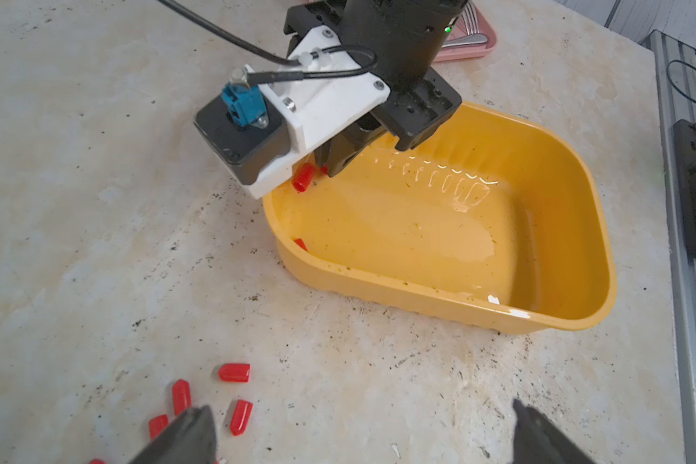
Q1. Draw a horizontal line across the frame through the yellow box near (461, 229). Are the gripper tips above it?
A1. no

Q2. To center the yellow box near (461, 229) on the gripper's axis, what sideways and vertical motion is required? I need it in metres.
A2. right: 0.096; down: 0.066

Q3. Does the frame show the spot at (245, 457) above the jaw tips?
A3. no

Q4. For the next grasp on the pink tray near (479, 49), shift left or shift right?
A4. right

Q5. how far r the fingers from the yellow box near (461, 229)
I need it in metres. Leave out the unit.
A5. 0.237

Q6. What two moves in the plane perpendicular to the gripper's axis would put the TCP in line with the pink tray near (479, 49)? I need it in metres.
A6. right: 0.156; up: 0.052

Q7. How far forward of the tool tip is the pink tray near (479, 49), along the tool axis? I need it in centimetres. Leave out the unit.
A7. 40.3

